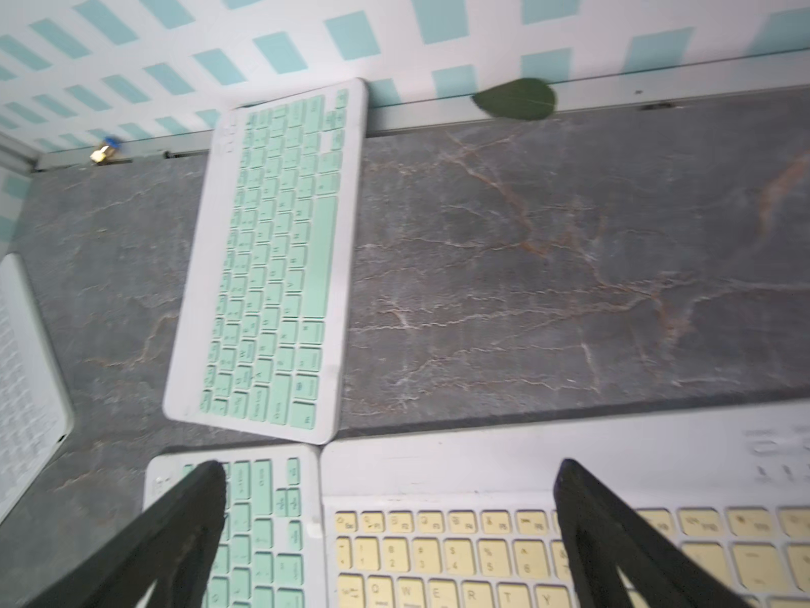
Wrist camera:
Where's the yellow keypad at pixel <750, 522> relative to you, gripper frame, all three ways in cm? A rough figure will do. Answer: Should be 15 cm to the right, 5 cm down and 3 cm forward.
